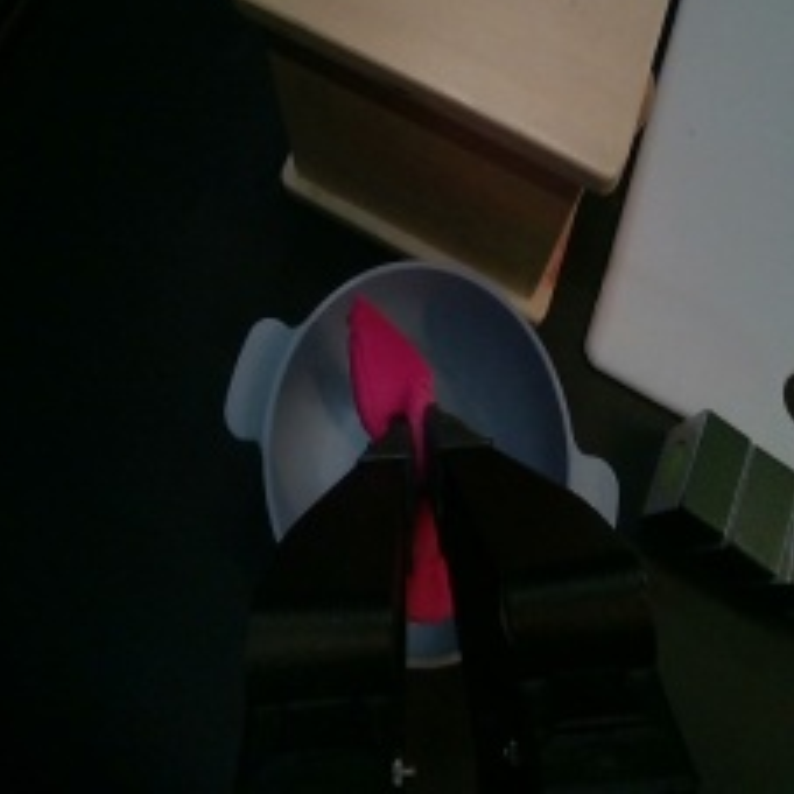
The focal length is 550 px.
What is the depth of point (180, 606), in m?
0.29
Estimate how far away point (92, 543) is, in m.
0.29
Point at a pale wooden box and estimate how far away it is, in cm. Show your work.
Position in the image: (438, 103)
Edge pixels: (261, 23), (642, 115)
Apparent size = sqrt((642 - 261)^2 + (115 - 23)^2) = 392 px
Actual size ≈ 16.2 cm
Depth = focal length * actual size / apparent size = 550 * 16.2 / 392 = 22.7 cm
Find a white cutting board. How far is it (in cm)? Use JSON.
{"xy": [729, 278], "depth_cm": 32.1}
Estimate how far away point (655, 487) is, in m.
0.29
